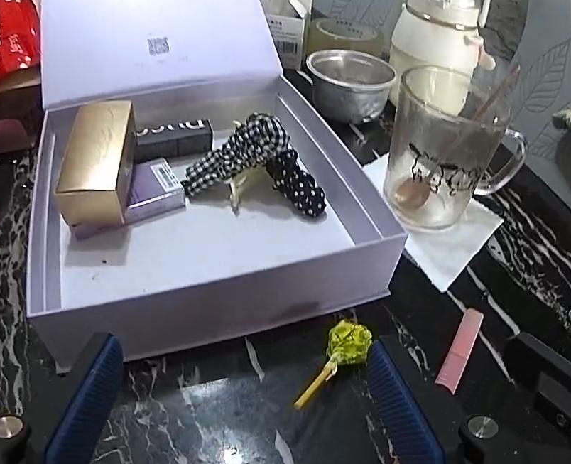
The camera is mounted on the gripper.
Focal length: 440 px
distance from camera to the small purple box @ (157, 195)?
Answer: 31.9 centimeters
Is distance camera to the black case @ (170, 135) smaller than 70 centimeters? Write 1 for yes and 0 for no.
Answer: 1
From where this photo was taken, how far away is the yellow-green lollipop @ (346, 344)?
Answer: 24.0 centimeters
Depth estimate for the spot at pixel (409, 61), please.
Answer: 42.0 centimeters
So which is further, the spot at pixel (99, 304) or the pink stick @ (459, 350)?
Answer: the pink stick @ (459, 350)
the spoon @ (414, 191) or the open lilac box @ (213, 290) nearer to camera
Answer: the open lilac box
